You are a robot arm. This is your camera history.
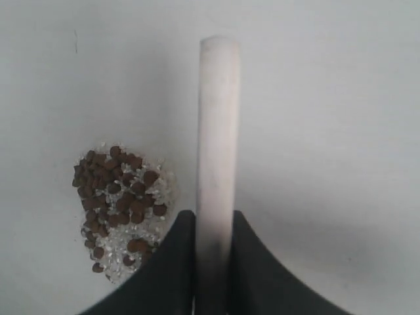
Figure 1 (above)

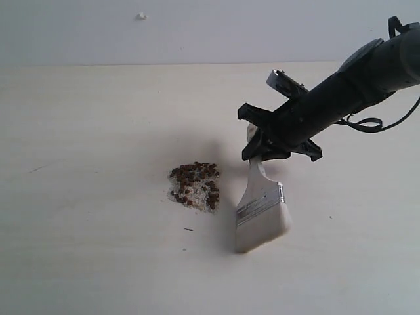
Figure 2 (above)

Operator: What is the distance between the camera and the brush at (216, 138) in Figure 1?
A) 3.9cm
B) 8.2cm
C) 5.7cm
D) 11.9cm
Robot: B
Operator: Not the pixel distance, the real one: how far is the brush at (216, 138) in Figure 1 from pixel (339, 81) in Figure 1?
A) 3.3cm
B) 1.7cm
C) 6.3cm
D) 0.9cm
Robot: C
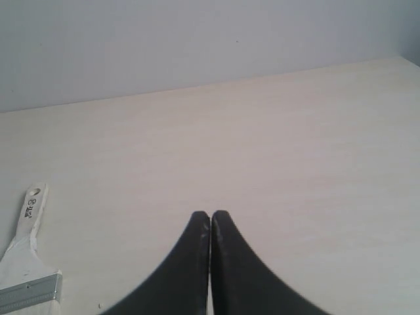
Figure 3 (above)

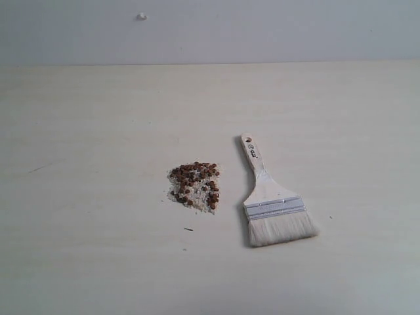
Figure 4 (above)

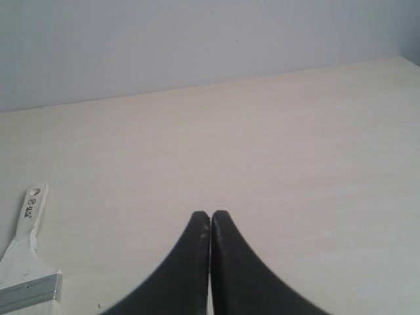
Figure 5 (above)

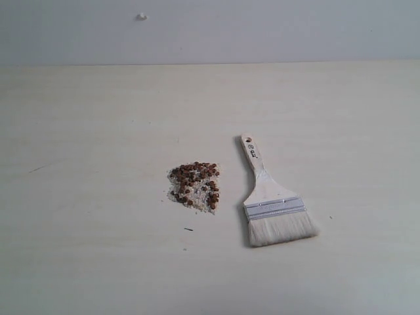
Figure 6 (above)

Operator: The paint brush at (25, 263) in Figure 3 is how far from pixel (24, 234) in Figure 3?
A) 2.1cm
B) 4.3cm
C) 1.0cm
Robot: B
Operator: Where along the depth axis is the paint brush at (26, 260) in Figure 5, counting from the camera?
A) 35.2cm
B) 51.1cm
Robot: A
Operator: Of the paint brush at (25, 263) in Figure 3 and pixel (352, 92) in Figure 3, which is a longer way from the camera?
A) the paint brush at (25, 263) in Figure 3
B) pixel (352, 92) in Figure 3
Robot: B
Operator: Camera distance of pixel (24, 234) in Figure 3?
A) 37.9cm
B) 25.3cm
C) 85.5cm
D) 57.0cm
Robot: A
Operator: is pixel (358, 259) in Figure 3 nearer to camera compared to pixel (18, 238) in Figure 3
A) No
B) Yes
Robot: B
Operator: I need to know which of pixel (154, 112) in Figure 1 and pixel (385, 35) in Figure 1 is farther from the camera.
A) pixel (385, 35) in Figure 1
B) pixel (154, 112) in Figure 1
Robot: B
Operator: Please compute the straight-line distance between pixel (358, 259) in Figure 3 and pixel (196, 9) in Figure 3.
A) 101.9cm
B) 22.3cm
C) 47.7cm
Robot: C
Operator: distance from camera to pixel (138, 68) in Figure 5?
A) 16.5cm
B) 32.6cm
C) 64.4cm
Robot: C
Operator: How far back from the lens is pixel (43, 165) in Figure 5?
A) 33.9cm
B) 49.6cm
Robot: B
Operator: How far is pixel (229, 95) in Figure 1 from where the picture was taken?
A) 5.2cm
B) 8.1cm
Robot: B
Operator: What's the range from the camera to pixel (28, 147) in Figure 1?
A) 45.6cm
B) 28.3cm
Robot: B
